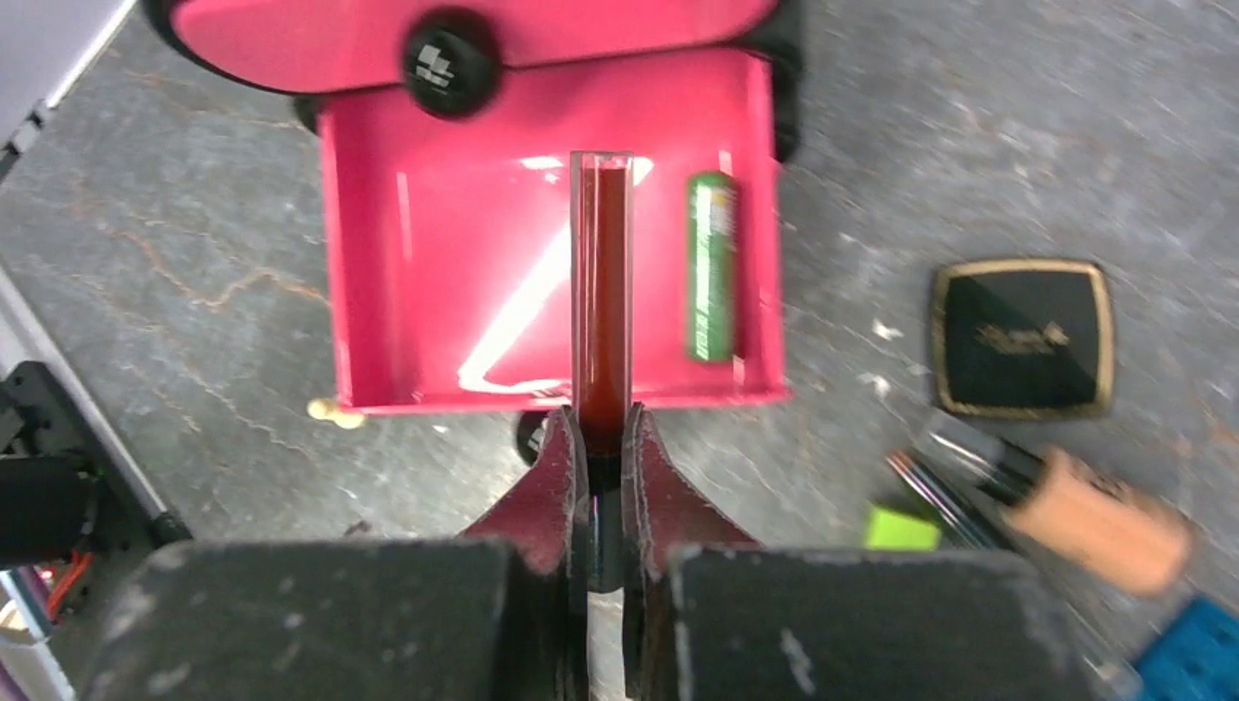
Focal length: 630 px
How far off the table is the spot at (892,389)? about 0.0 inches
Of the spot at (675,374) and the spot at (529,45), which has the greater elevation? the spot at (529,45)
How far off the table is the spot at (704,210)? about 3.3 inches
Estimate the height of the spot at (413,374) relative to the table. about 2.5 inches
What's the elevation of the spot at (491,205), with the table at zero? about 2.8 inches
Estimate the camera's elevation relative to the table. about 12.0 inches
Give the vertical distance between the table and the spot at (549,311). about 2.6 inches
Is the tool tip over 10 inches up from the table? no
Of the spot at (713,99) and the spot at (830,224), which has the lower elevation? the spot at (830,224)
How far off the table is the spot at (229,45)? about 6.2 inches
